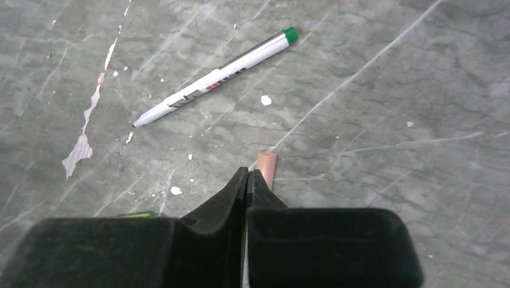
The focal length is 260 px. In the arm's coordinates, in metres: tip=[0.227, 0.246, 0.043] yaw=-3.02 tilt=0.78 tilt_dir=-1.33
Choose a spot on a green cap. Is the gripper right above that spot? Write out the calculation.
Green cap: at (291, 33)
Where the gripper would land: (257, 163)
Error right in the picture ~ 0.023 m
Error up in the picture ~ 0.087 m
Picture right, in the arm's axes = (cos(yaw), sin(yaw)) = (cos(-3.02), sin(-3.02)) = (-0.993, -0.121)
Picture up, in the arm's axes = (-sin(yaw), cos(yaw)) = (0.121, -0.993)
Move = error right * picture right + error up * picture up = 0.023 * (-0.993, -0.121) + 0.087 * (0.121, -0.993) = (-0.012, -0.089) m
Goal = tip + move = (0.227, 0.246) + (-0.012, -0.089) = (0.215, 0.157) m
Length of the move = sqrt((-0.012)**2 + (-0.089)**2) = 0.090 m
Lined up (within 0.02 m)? 0.090 >= 0.02, so no
